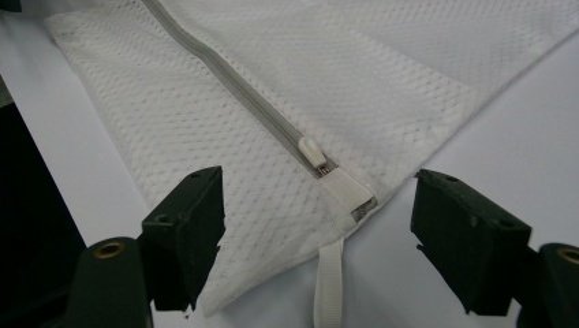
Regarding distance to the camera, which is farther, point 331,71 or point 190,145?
point 331,71

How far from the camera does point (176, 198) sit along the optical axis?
0.079 metres

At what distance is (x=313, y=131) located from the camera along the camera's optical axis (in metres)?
0.170

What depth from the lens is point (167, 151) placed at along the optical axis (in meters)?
0.169

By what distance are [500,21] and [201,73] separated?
222 millimetres

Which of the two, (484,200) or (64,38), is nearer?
(484,200)

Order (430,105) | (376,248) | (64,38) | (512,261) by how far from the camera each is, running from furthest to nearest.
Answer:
(64,38) > (430,105) > (376,248) > (512,261)

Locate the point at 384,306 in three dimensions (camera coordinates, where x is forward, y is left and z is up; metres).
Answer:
(0.121, -0.039, -0.058)

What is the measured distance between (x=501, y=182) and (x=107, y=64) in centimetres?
26.2

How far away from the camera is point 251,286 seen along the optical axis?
0.419 ft

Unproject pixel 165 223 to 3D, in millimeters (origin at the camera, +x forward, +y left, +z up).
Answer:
(68, 28, -13)

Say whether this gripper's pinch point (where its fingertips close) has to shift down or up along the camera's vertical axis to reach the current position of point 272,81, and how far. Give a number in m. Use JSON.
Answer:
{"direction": "up", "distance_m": 0.063}

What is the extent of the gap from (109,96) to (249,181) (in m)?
0.120

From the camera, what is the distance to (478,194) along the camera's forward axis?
0.080m

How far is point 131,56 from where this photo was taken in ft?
0.718

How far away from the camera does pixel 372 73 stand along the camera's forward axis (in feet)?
0.640

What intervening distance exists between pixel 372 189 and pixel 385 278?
0.042m

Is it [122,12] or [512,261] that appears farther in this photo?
[122,12]

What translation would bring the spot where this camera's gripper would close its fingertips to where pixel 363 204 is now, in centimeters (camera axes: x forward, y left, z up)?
(3.1, -2.7, -1.1)

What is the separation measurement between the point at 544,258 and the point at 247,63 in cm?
18.8

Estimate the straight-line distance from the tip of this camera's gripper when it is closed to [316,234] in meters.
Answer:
0.035

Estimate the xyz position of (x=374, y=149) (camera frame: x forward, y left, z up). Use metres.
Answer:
(0.161, -0.047, 0.008)

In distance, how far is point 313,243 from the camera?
0.135m

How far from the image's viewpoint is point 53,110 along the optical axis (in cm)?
19.5

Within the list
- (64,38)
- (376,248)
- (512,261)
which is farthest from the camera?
(64,38)

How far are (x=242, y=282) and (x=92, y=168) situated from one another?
0.112 meters

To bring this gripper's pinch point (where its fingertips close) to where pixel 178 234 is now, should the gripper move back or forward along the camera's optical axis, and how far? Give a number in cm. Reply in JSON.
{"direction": "back", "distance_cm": 4.4}
